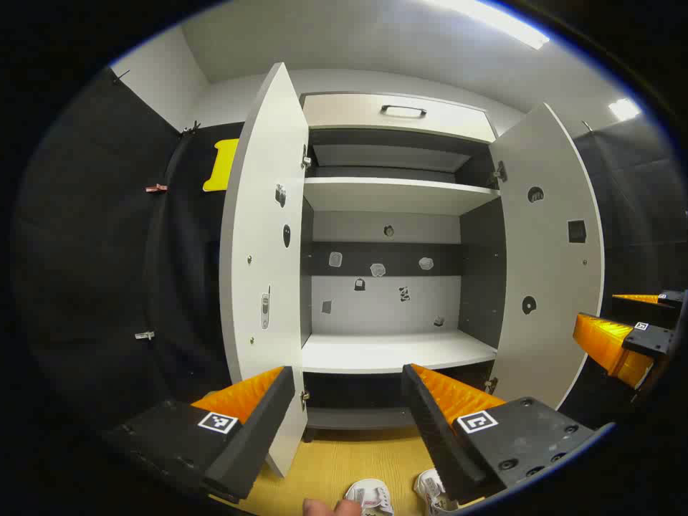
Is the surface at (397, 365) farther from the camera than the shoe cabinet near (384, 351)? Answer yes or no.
no
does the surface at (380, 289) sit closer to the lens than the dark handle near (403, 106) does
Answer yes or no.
no
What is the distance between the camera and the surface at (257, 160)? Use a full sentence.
The surface at (257, 160) lies at roughly 9 inches from the camera.
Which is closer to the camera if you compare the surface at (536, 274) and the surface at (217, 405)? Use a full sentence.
Between the surface at (536, 274) and the surface at (217, 405), the one closer to the camera is the surface at (217, 405).
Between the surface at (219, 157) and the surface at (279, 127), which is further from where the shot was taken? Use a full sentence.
Of the pair the surface at (279, 127) and the surface at (219, 157), the one farther out is the surface at (219, 157).
